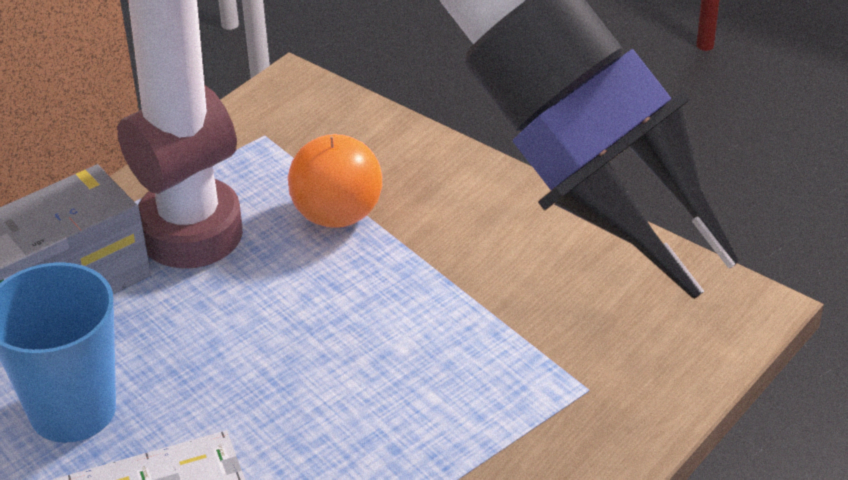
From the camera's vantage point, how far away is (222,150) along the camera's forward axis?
4.180ft

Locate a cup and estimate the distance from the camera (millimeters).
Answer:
(68, 374), 1127 millimeters

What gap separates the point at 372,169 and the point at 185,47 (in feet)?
0.660

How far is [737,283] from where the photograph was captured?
129.5cm

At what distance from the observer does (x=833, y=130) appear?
2.457 metres

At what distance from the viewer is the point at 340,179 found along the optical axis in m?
1.304

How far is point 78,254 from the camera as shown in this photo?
1252 millimetres

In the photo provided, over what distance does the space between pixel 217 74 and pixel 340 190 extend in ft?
4.381

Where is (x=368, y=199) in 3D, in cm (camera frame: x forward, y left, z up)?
(132.1, 4.4, 3.2)

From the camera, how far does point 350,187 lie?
1.307 metres

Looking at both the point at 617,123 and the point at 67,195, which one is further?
the point at 67,195

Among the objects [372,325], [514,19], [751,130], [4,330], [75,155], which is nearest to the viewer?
[514,19]

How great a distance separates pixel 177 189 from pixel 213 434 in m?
0.217

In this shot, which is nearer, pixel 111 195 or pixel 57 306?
pixel 57 306

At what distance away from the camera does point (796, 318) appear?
1.264 metres

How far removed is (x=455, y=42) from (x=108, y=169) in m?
0.969

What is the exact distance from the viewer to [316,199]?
130.9 centimetres

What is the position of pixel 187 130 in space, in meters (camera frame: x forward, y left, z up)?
(1.246, 0.179, 0.083)
